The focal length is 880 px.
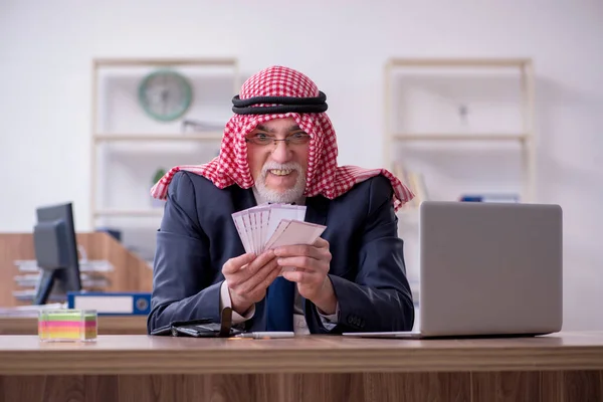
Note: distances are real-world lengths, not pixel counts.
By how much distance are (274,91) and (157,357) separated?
1.14 metres

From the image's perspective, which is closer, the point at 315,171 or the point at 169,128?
the point at 315,171

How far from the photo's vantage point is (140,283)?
3955 millimetres

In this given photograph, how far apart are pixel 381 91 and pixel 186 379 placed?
4.28 metres

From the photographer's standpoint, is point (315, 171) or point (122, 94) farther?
point (122, 94)

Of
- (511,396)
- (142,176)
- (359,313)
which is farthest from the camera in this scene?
(142,176)

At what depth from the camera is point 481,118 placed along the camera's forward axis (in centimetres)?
550

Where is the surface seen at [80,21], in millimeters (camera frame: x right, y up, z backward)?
(-1383, 1125, -5508)

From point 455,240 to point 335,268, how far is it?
0.70m

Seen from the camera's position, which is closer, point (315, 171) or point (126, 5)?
point (315, 171)

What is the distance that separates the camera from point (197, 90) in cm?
546

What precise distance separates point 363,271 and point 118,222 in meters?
3.44

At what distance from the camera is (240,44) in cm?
548

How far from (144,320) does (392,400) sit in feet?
6.11

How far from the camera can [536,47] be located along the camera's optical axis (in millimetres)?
5547

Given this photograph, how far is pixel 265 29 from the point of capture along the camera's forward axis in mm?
5480

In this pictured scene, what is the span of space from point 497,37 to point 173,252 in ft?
12.6

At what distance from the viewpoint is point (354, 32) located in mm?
5496

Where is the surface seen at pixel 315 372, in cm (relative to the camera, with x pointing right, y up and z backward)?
(2, -26, -136)

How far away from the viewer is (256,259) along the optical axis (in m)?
1.82

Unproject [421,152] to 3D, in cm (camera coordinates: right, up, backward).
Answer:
(75, 30, -548)

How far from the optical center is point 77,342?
4.99ft

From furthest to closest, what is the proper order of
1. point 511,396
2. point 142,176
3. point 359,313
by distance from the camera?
point 142,176 → point 359,313 → point 511,396
